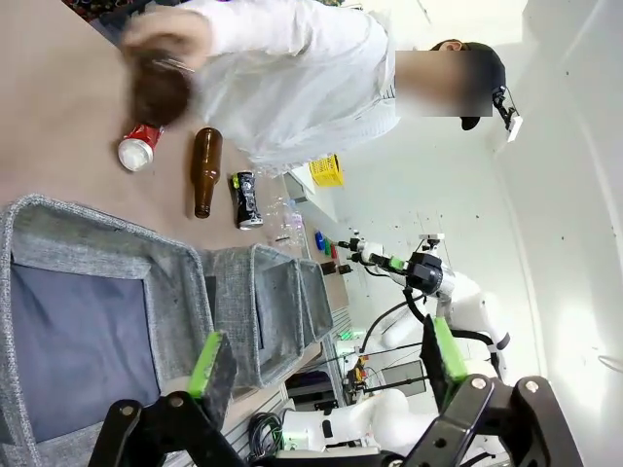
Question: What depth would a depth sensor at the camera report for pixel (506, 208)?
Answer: 319.9 cm.

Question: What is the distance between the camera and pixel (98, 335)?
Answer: 31.3 cm.

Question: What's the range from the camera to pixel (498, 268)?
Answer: 317.0 cm.

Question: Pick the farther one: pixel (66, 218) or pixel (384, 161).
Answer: Pixel (384, 161).

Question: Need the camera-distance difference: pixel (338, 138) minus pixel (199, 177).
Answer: 30.3 cm.

